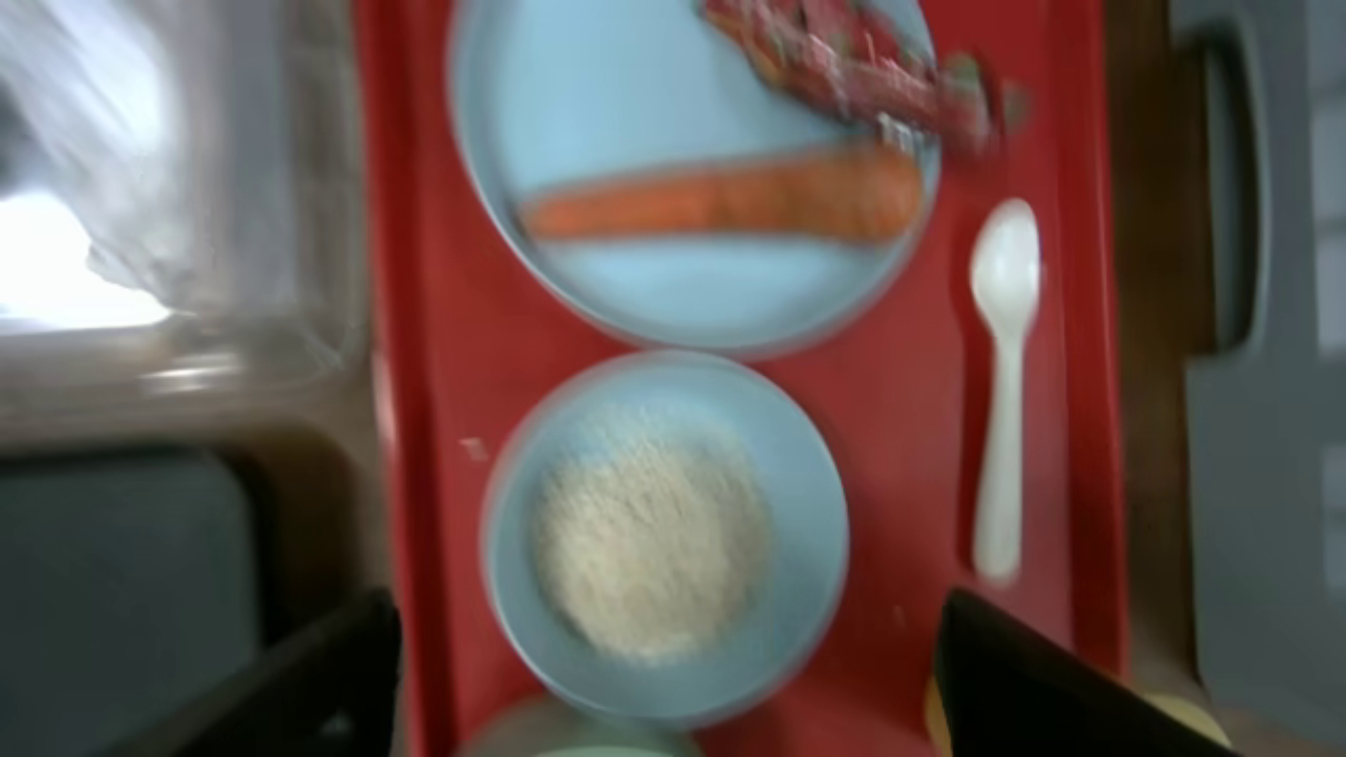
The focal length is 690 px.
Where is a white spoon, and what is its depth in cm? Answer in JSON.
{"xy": [1006, 255], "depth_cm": 28.5}
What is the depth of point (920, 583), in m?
0.290
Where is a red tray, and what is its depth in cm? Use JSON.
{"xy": [484, 345], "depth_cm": 25.2}
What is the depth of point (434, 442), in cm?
24.9
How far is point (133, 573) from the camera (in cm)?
22.9
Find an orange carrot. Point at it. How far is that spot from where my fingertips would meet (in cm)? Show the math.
Where the fingertips would meet: at (667, 622), depth ≈ 9.5 cm
Orange carrot: at (838, 192), depth ≈ 23.9 cm
Forward = object depth - fingertip depth = 23.9 - 9.5 = 14.4 cm
Right of the fingertips ≈ 5.9 cm
Down from the fingertips ≈ -10.0 cm
Total distance = sqrt(forward^2 + right^2 + down^2) = sqrt(14.4^2 + 5.9^2 + (-10.0)^2) = 18.5 cm
